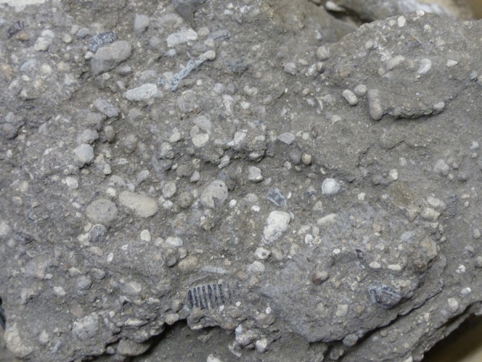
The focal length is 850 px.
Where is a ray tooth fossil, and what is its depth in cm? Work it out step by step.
Location: (209, 295)
Opposite edges: (187, 298), (233, 292)
Span in pixels = sqrt((233 - 187)**2 + (298 - 292)**2) = 46 px
Physical span ~ 1.6 cm
Depth = focal length * physical span / span in pixels = 850 * 1.6 / 46 = 29.6 cm
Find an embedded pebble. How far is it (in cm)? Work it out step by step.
Location: (110, 57)
Opposite edges: (91, 69), (129, 44)
Span in pixels = sqrt((129 - 91)**2 + (69 - 44)**2) = 45 px
Physical span ~ 1.7 cm
Depth = focal length * physical span / span in pixels = 850 * 1.7 / 45 = 32.1 cm
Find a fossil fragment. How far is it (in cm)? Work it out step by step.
Location: (384, 295)
Opposite edges: (368, 291), (400, 300)
Span in pixels = sqrt((400 - 368)**2 + (300 - 291)**2) = 33 px
Physical span ~ 1.1 cm
Depth = focal length * physical span / span in pixels = 850 * 1.1 / 33 = 28.3 cm
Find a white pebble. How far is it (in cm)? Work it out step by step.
Location: (275, 225)
Opposite edges: (265, 241), (284, 212)
Span in pixels = sqrt((284 - 265)**2 + (241 - 212)**2) = 35 px
Physical span ~ 1.2 cm
Depth = focal length * physical span / span in pixels = 850 * 1.2 / 35 = 29.1 cm
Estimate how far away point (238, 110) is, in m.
0.306
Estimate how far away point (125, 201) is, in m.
0.294
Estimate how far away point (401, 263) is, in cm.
28.4
